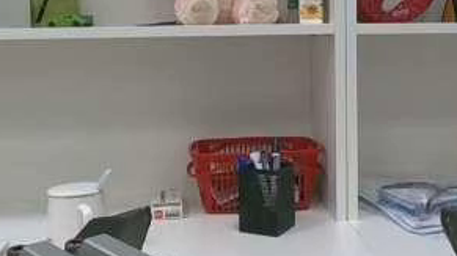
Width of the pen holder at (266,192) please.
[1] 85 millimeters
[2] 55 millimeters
1
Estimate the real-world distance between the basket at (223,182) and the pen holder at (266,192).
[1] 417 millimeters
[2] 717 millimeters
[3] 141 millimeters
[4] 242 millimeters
3
